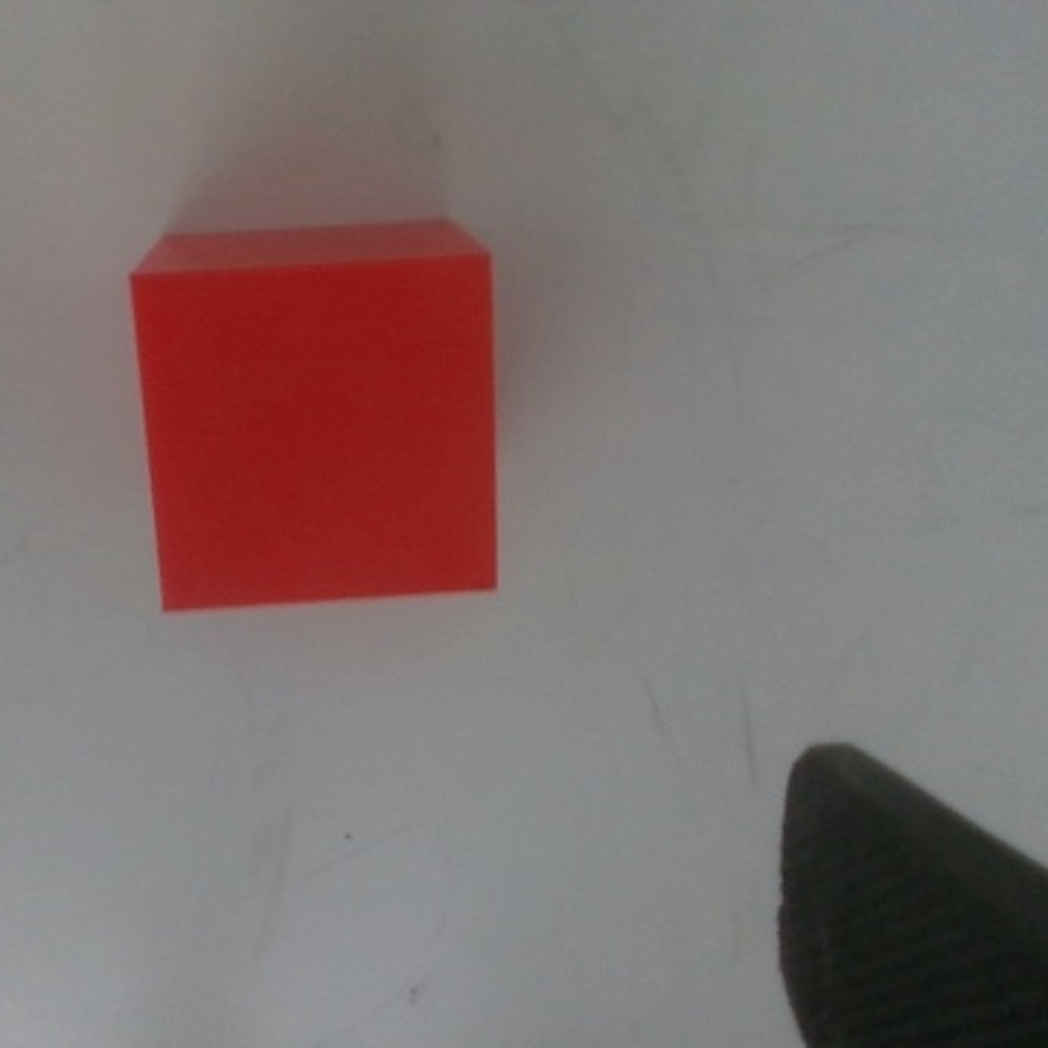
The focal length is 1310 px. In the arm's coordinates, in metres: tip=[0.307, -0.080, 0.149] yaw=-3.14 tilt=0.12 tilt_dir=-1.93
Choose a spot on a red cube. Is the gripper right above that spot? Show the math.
Red cube: pixel (312, 330)
Where the gripper would land: (363, 599)
Offset right in the picture ~ -0.005 m
Offset up in the picture ~ 0.039 m
Picture right, in the arm's axes = (cos(yaw), sin(yaw)) = (cos(-3.14), sin(-3.14)) = (-1.000, -0.002)
Picture up, in the arm's axes = (-sin(yaw), cos(yaw)) = (0.002, -1.000)
Move = offset right * picture right + offset up * picture up = -0.005 * (-1.000, -0.002) + 0.039 * (0.002, -1.000) = (0.005, -0.039) m
New position = tip + move = (0.307, -0.080) + (0.005, -0.039) = (0.312, -0.119) m
Distance to move = sqrt(0.005**2 + (-0.039)**2) = 0.039 m
Lined up (within 0.02 m)? 0.039 >= 0.02, so no
